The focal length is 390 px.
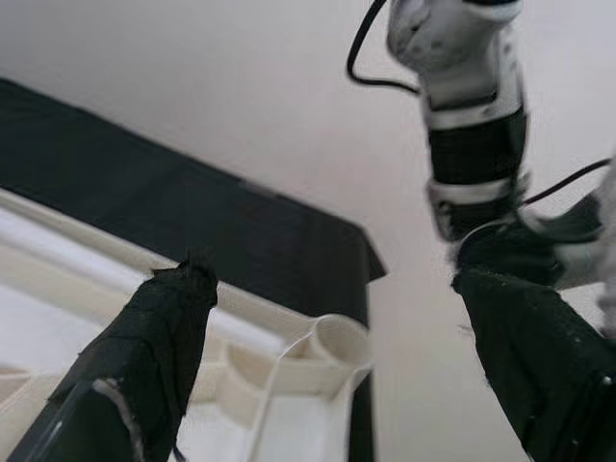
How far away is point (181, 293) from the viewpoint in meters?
0.081

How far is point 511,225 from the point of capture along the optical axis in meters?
0.266

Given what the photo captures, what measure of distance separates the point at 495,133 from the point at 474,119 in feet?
0.052

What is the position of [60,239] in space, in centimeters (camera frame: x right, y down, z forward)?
(-18.3, 0.5, 28.6)

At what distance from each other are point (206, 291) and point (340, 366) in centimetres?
20.4

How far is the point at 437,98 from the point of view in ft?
0.799

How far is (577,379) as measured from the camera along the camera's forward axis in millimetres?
63

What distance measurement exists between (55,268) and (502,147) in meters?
0.315

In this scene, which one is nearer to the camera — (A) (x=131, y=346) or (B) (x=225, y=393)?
(A) (x=131, y=346)

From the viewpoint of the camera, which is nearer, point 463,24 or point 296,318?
point 463,24

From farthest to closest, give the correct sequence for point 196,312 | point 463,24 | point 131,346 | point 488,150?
point 488,150
point 463,24
point 196,312
point 131,346

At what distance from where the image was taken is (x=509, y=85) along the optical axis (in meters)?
0.227

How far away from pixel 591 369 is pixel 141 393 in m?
0.071

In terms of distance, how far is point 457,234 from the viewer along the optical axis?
0.284 metres

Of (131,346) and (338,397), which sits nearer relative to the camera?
(131,346)

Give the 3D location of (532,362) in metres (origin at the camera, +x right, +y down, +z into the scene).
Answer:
(0.042, 0.025, 0.074)

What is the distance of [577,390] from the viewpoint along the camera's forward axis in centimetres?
6.3

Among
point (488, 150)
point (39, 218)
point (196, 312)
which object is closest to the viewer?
point (196, 312)

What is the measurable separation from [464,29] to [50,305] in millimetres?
301

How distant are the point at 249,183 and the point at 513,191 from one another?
39.8 centimetres

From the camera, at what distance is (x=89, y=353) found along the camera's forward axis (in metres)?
0.062

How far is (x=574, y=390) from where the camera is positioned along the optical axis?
0.208 ft

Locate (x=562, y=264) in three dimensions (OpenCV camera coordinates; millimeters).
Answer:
(172, 22, 265)
